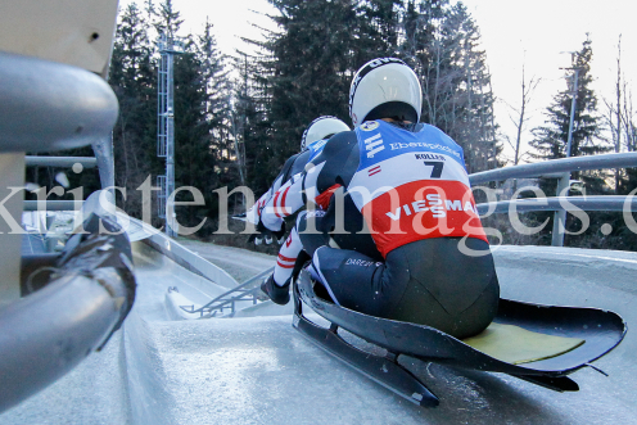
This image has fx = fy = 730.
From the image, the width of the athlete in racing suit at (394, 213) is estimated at two feet.
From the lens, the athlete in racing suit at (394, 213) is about seven feet away.
